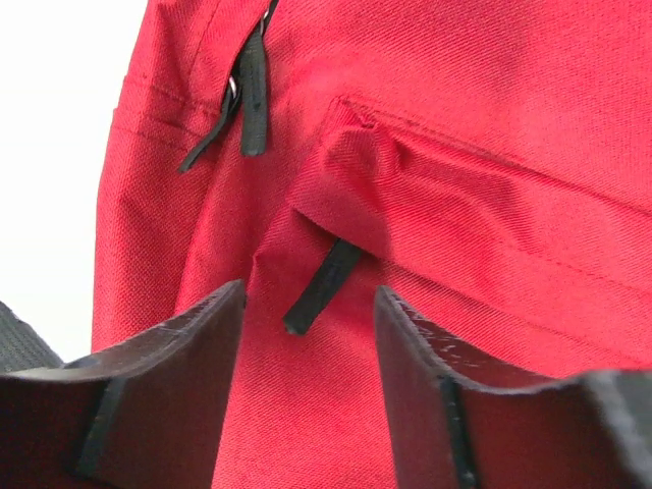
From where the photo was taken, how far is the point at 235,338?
13.6 centimetres

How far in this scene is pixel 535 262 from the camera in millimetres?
152

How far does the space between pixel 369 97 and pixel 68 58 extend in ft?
0.590

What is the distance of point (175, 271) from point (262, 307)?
3.6 centimetres

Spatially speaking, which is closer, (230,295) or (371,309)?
(230,295)

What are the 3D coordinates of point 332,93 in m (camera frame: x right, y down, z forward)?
(0.003, -0.056, 0.144)

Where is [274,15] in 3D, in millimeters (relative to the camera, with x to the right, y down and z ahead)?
(-17, -80, 137)

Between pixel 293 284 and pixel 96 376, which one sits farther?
pixel 293 284

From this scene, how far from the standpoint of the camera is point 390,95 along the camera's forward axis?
144 mm

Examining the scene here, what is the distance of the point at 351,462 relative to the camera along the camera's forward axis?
16.3cm

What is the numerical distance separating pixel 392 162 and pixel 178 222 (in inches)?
3.25

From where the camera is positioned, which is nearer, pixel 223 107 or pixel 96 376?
pixel 96 376

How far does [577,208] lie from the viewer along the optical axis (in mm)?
146

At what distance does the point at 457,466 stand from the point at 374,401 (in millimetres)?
102

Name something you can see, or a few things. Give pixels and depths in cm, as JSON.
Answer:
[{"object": "student bag", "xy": [489, 122], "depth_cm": 14.5}]

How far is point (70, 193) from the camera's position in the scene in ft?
0.750

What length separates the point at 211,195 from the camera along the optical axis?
0.150 meters

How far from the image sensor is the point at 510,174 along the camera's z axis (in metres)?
0.147
